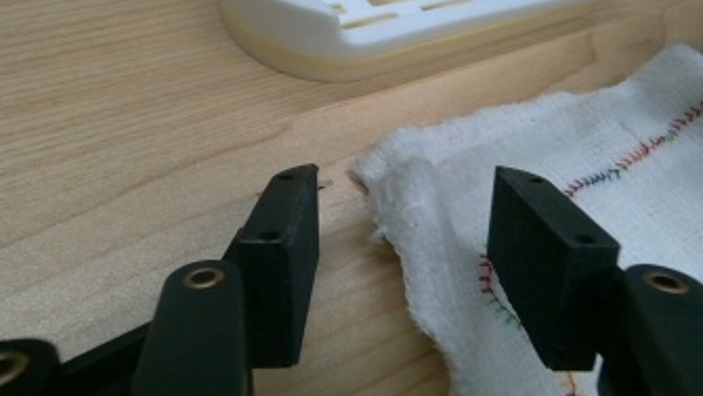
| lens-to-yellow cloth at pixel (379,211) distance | Not found |
